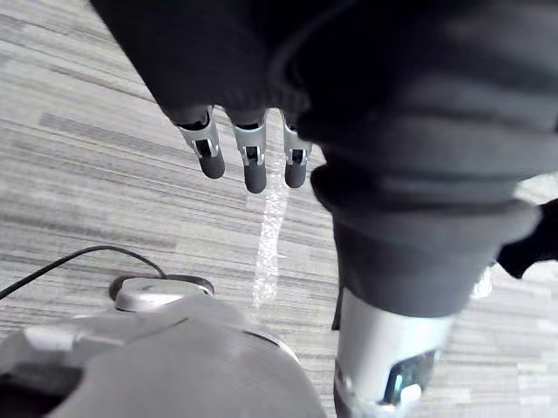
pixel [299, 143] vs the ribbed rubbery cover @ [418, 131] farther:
pixel [299, 143]
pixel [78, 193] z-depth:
55.0 cm
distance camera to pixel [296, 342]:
64.9 cm
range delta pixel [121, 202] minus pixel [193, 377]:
43.5 cm
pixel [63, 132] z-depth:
55.8 cm
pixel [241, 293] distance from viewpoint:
62.2 cm
